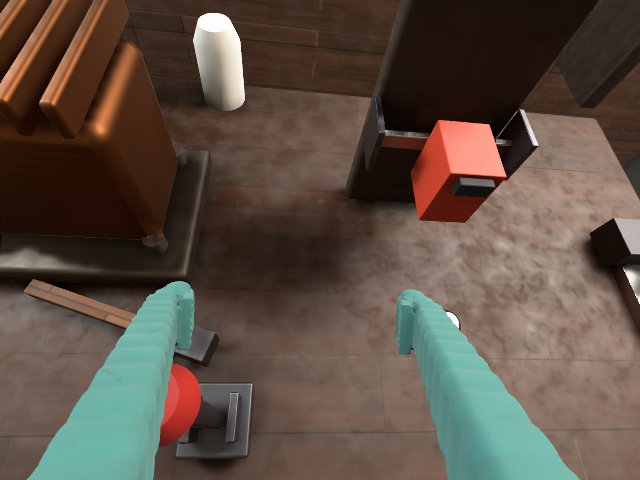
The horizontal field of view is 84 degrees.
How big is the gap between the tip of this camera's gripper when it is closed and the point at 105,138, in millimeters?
329

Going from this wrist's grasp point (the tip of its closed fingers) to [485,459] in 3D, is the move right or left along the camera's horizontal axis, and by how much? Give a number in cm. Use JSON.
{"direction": "right", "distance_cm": 6.1}

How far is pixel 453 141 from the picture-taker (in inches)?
19.61

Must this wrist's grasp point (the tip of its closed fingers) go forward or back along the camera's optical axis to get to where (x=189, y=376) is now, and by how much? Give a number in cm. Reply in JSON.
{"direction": "back", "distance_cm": 4.1}

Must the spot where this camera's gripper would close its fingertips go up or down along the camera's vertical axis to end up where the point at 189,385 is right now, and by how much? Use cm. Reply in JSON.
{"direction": "down", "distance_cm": 3.9}

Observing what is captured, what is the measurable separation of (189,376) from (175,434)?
37mm

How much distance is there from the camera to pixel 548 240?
31.95 inches

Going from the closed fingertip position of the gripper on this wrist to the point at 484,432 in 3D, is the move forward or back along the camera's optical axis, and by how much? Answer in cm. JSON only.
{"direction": "back", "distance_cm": 19.7}

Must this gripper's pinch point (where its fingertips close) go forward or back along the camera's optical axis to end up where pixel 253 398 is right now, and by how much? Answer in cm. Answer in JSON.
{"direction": "forward", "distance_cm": 25.7}

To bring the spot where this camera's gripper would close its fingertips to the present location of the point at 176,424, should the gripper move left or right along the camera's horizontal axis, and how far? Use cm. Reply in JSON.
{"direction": "left", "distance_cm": 7.5}

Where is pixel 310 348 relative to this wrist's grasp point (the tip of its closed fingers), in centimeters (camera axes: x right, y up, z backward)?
(0.2, -13.2, -33.7)

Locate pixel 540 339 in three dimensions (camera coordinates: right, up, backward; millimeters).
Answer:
(431, -195, -693)

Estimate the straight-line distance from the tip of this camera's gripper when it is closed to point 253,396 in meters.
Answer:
0.32

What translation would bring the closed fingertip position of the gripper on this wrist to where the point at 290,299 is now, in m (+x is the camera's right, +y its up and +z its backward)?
(-0.037, -0.051, -0.376)

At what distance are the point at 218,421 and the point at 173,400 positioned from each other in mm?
264

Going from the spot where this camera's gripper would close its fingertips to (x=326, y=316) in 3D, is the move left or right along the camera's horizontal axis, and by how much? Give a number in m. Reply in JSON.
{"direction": "right", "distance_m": 0.031}

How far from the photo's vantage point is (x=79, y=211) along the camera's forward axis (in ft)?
1.77

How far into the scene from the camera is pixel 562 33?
46.8cm

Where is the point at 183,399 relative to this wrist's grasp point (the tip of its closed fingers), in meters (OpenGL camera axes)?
(-0.072, -0.044, 0.061)
